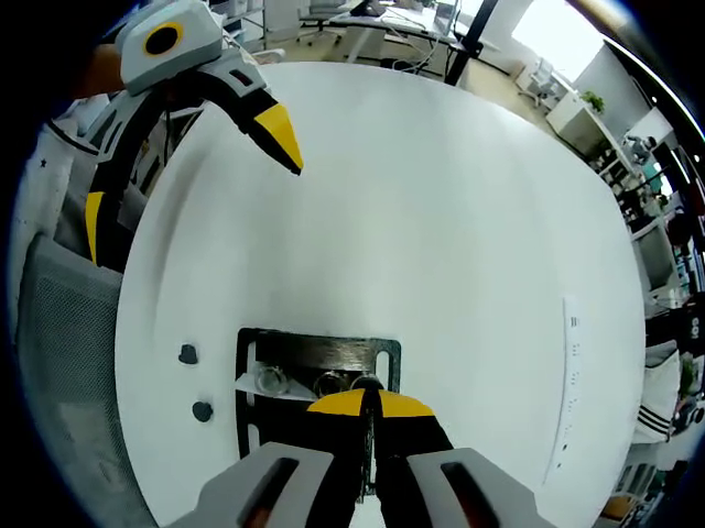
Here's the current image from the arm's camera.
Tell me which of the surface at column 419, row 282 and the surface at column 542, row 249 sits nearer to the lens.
The surface at column 419, row 282.
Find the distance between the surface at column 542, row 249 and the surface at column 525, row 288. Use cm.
8.0 centimeters.
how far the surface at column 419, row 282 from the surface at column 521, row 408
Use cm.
19.7 centimeters.
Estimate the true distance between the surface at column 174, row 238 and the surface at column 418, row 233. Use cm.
26.0 centimeters.
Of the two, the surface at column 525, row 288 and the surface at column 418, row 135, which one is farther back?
The surface at column 418, row 135.
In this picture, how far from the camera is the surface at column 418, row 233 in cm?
22.5 centimeters.
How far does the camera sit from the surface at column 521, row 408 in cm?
19.0 centimeters.
